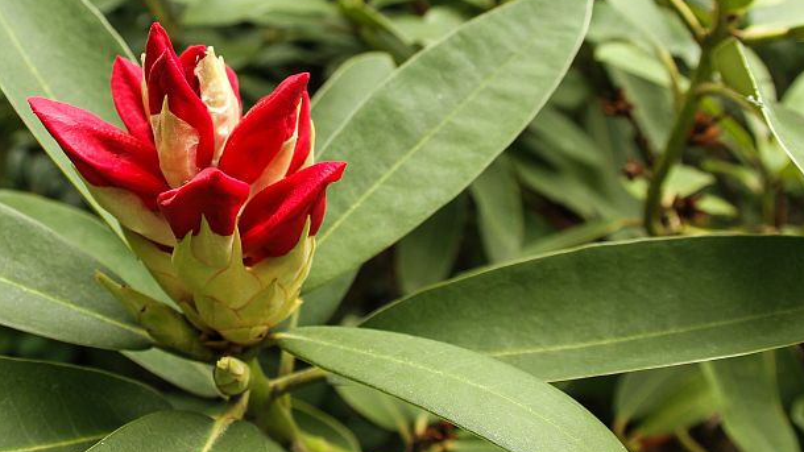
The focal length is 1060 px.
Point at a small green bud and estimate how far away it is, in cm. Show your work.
Location: (158, 320)
Opposite edges: (96, 273), (208, 359)
Apparent size = sqrt((208 - 96)**2 + (359 - 273)**2) = 141 px
True size ~ 2.8 cm
Depth = focal length * true size / apparent size = 1060 * 2.8 / 141 = 21.0 cm
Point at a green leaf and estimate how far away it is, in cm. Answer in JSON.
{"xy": [650, 327], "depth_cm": 21.9}
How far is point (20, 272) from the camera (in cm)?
22.6
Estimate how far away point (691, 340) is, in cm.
21.4
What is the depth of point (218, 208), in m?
0.19
